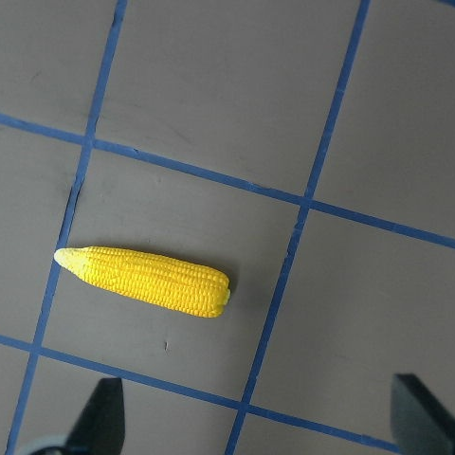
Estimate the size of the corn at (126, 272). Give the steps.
Real size ≈ 18.7 cm
Edge pixels: (54, 254), (229, 298)
Size in the image = √((229 - 54)² + (298 - 254)²) = 180 px
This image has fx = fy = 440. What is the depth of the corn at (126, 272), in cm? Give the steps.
Distance = focal length × real size / size in the image = 440 × 18.7 / 180 = 45.7 cm
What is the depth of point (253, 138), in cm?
46.2
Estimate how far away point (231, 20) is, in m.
0.450
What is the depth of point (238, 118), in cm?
46.0
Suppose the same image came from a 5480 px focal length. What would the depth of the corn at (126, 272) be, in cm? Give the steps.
Distance = focal length × real size / size in the image = 5480 × 18.7 / 180 = 569.3 cm
